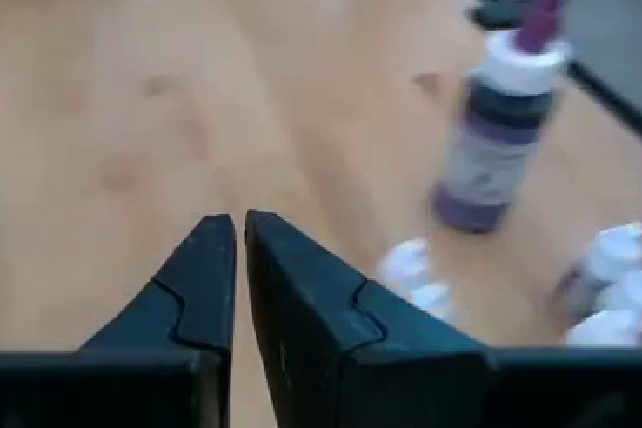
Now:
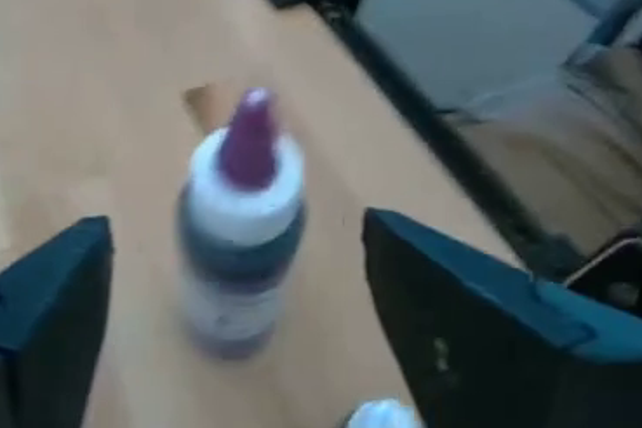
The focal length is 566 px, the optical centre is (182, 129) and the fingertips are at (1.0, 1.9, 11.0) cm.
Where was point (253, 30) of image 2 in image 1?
[466, 42]
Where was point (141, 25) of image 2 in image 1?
[374, 34]
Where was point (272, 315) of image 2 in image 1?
[513, 191]
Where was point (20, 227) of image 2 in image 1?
[299, 139]
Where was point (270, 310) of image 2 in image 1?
[517, 177]
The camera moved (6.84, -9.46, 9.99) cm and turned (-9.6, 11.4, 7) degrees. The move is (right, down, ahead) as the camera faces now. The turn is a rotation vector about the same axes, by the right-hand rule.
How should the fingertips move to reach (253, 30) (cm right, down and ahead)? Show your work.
Match in image 1: (466, 42)
Lens distortion: small
Without the rotation = (466, 42) rotated by (9.6, -11.4, -7) degrees = (328, -75)
Disparity in y = -75 - 30 = -105 px
Pixels from centre = -75 - 129 = -204 px
Depth = (focal length * move down - pixels from centre * move ahead) / disparity = (566 * (-9.46) - (-204) * 9.99) / (-105) = (-5354.36 - (-2037.96)) / (-105) = -3316.4 / (-105) = 31.6 cm
Right of the camera = (x - centre x) * depth / focal length = (253 - 182) * 31.6 / 566 = 4.0 cm
Down from the camera = (y - centre y) * depth / focal length = (30 - 129) * 31.6 / 566 = -5.5 cm
From the fingertips = (right, down, depth) - fingertips = (4.0, -5.5, 31.6) - (1.0, 1.9, 11.0) = (3.0, -7.4, 20.6) cm
Is that point where the fingertips would close? no
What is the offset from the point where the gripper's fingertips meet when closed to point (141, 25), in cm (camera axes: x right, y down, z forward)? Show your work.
Match in image 1: (374, 34)
Lens distortion: small
Without the rotation = (374, 34) rotated by (9.6, -11.4, -7) degrees = (242, -77)
Disparity in y = -77 - 25 = -102 px
Pixels from centre = -77 - 129 = -206 px
Depth = (focal length * move down - pixels from centre * move ahead) / disparity = (566 * (-9.46) - (-206) * 9.99) / (-102) = (-5354.36 - (-2057.94)) / (-102) = -3296.42 / (-102) = 32.3 cm
Right of the camera = (x - centre x) * depth / focal length = (141 - 182) * 32.3 / 566 = -2.3 cm
Down from the camera = (y - centre y) * depth / focal length = (25 - 129) * 32.3 / 566 = -5.9 cm
From the fingertips = (right, down, depth) - fingertips = (-2.3, -5.9, 32.3) - (1.0, 1.9, 11.0) = (-3.3, -7.8, 21.3) cm
Is that point where the fingertips would close? no
